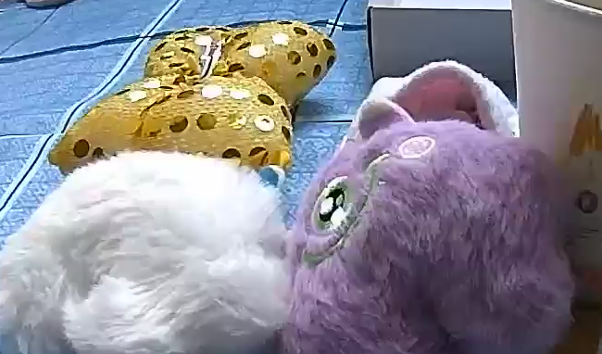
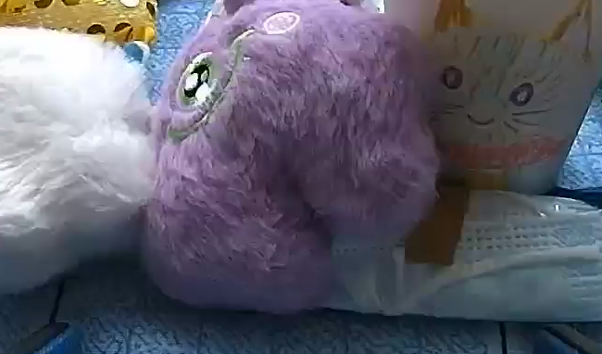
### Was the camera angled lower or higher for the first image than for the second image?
higher

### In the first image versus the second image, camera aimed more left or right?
left

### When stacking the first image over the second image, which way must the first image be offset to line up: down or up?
up

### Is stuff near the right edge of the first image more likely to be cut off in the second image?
no

